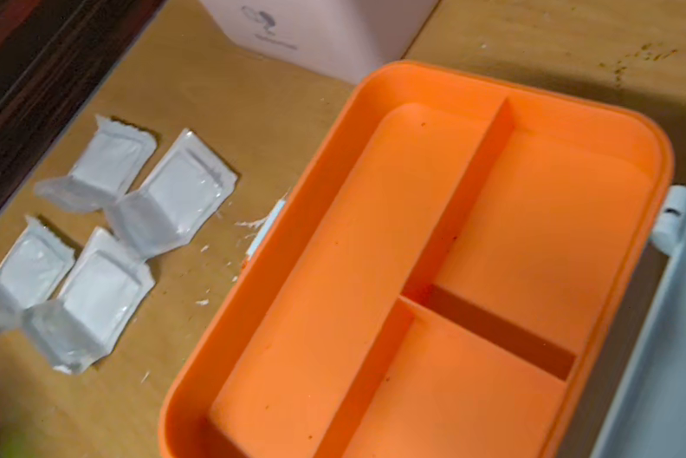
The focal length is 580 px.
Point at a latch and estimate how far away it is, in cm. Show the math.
Pixel: (669, 223)
Endpoints: (661, 251), (682, 186)
Apparent span = sqrt((682 - 661)**2 + (251 - 186)**2) = 68 px
Physical span ~ 2.4 cm
Depth = focal length * physical span / apparent span = 580 * 2.4 / 68 = 20.5 cm
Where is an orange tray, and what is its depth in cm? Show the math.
Pixel: (375, 393)
Endpoints: (238, 282), (567, 423)
Apparent span = sqrt((567 - 238)**2 + (423 - 282)**2) = 358 px
Physical span ~ 15.9 cm
Depth = focal length * physical span / apparent span = 580 * 15.9 / 358 = 25.8 cm
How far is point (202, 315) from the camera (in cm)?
45.3
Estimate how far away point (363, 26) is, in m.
0.441
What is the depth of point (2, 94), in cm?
68.4
